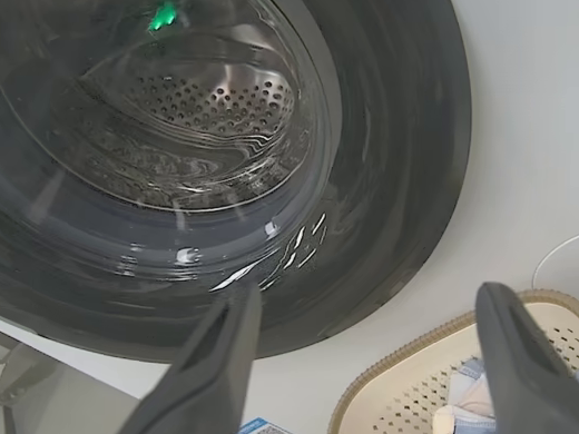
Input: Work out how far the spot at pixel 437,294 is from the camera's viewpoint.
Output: Estimated at 522 millimetres.
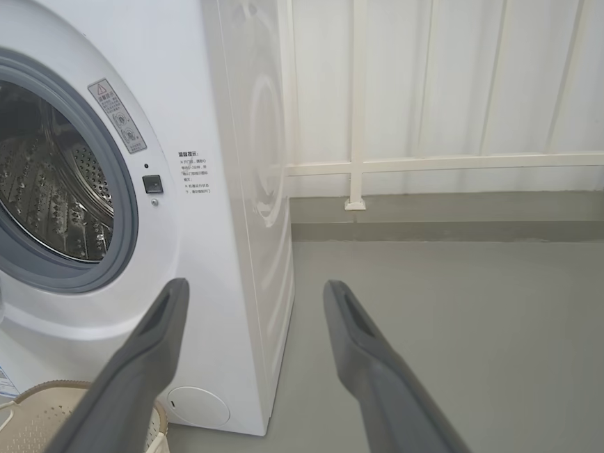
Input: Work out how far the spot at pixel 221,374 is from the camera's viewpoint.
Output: Estimated at 487 millimetres.
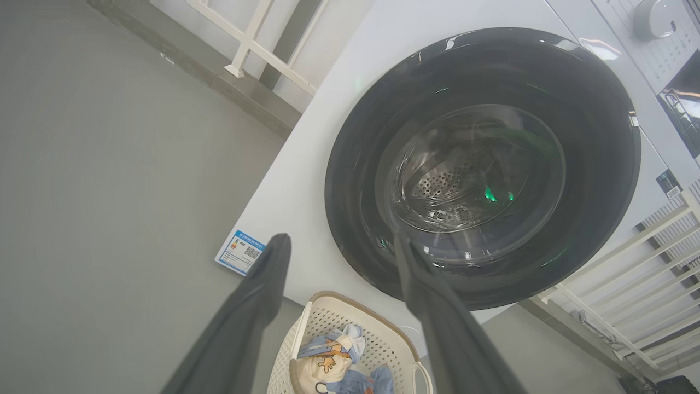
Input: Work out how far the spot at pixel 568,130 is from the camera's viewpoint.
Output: Estimated at 379 millimetres.
